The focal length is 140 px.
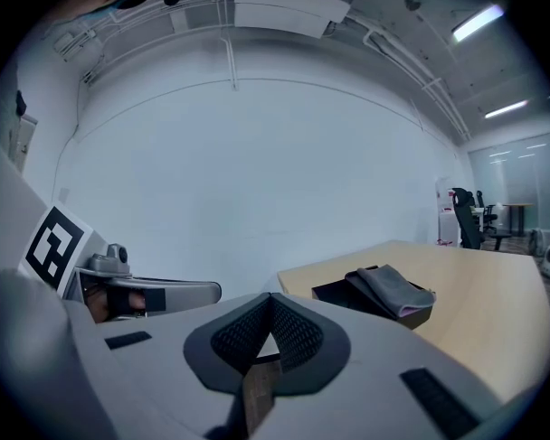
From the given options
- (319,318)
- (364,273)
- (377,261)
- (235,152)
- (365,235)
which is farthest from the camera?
(365,235)

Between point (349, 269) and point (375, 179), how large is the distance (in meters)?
0.752

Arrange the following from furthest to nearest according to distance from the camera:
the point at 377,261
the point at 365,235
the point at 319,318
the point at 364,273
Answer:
the point at 365,235, the point at 377,261, the point at 364,273, the point at 319,318

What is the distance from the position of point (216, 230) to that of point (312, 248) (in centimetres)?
55.1

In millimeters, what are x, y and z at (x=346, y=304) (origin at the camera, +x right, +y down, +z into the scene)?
(225, 265, 356)

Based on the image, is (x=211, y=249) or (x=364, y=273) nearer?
(x=364, y=273)

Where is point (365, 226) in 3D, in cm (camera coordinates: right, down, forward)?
(62.5, 4.2, 84.8)

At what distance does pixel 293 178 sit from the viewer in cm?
77.3

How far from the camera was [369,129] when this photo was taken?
0.904 metres

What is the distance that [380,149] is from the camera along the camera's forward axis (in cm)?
91.3

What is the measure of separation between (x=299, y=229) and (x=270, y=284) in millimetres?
355

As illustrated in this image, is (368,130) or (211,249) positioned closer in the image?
(211,249)

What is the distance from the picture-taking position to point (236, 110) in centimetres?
72.0

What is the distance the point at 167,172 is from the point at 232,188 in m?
0.410

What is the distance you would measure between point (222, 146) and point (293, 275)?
808mm

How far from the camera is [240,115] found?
72.5cm

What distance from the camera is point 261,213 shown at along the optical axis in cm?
73.8

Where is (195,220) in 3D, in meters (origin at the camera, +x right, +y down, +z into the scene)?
(-0.427, 0.004, 0.680)

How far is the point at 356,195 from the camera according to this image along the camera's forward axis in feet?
2.770

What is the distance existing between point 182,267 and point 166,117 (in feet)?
3.156

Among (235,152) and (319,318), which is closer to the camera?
(319,318)

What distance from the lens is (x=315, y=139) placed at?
80.7cm

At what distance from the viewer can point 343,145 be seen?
2.768 feet
